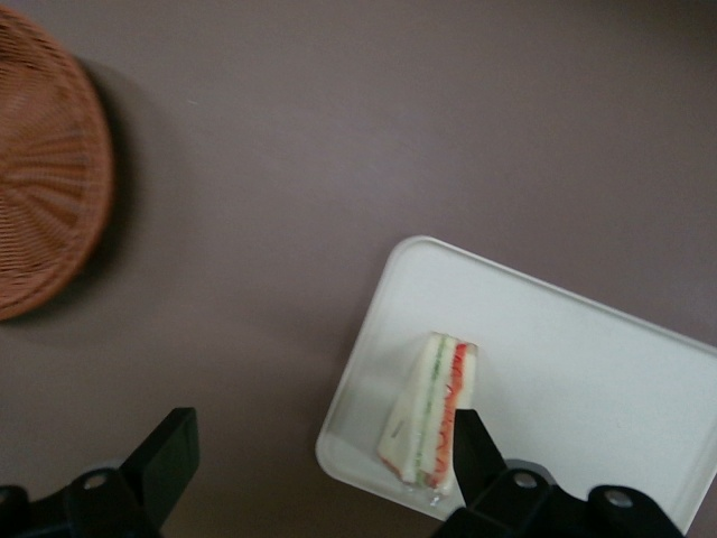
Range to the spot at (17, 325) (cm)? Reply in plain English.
The spot at (17, 325) appears at a camera distance of 46cm.

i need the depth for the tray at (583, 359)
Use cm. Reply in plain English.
From the lens, the tray at (583, 359) is about 43cm away.

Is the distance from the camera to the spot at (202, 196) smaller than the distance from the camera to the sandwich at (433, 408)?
No.

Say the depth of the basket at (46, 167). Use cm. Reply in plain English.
In this image, the depth of the basket at (46, 167) is roughly 43cm.

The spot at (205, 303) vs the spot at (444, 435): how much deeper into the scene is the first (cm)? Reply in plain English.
Seen from the camera, the spot at (205, 303) lies further off than the spot at (444, 435) by about 8cm.

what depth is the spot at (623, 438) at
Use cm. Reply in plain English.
Relative to the camera, the spot at (623, 438) sits at a depth of 43cm.

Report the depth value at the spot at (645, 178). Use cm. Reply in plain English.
The spot at (645, 178) lies at roughly 41cm from the camera.

